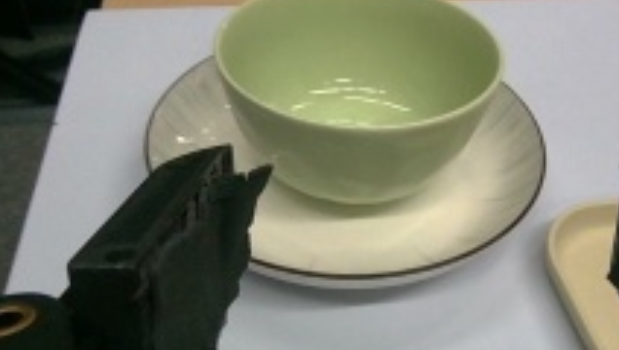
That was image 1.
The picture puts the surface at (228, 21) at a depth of 281 mm.
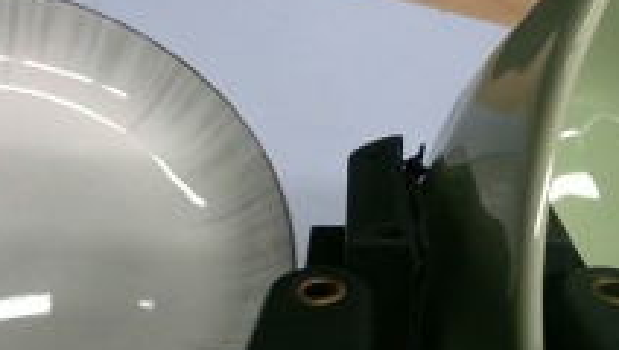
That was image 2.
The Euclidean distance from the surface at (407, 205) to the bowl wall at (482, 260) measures 19 mm.
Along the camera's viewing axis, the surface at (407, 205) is 92 mm out.
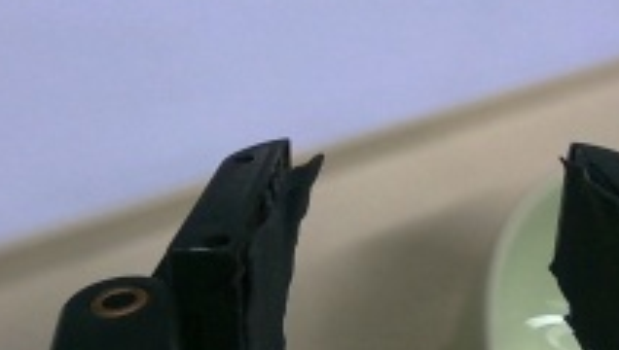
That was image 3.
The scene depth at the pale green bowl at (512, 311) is 200 mm.
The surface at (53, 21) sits 229 mm from the camera.
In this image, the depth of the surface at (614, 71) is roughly 286 mm.
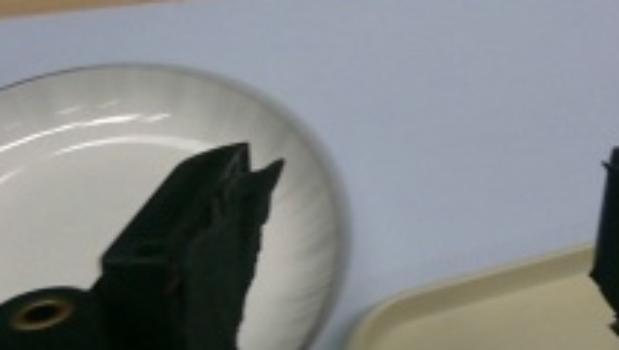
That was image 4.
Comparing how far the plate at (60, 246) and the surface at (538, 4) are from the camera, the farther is the surface at (538, 4).
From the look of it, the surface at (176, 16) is 372 mm from the camera.
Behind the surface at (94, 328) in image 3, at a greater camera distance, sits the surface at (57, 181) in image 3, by 127 mm.
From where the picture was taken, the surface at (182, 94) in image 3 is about 226 mm away.
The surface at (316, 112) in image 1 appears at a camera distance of 326 mm.
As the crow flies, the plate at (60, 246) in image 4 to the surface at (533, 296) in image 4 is 192 mm.
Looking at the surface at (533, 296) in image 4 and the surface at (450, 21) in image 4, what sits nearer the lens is the surface at (533, 296) in image 4.
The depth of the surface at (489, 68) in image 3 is 276 mm.
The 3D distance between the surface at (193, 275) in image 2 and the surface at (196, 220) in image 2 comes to 22 mm.
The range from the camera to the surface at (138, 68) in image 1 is 387 mm.
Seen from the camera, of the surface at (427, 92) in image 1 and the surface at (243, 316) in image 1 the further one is the surface at (427, 92) in image 1.
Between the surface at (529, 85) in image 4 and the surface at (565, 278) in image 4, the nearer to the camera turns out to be the surface at (565, 278) in image 4.
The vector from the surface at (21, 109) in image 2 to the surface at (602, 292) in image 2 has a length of 210 mm.
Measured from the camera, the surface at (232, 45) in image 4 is 357 mm away.
